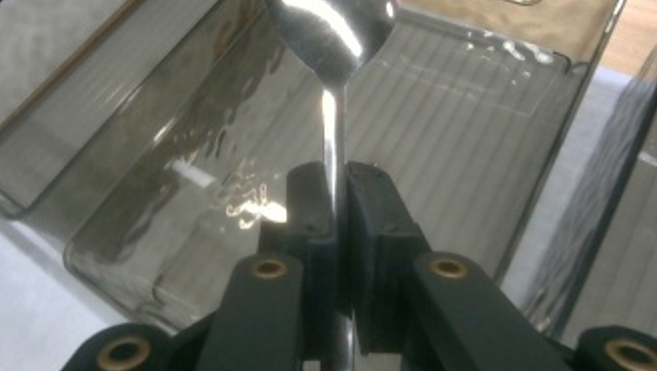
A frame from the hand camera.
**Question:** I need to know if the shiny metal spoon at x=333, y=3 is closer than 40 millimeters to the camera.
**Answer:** no

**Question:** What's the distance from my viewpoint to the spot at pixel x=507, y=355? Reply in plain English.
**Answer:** Approximately 54 millimeters.

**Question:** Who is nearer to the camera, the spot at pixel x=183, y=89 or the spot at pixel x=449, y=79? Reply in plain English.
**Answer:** The spot at pixel x=183, y=89 is closest.

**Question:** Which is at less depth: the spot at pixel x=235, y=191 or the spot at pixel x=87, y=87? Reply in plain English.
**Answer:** The spot at pixel x=235, y=191 is the nearer one.

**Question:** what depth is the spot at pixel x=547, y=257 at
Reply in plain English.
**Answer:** Roughly 229 millimeters.

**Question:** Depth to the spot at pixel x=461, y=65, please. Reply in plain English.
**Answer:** 287 millimeters from the camera.

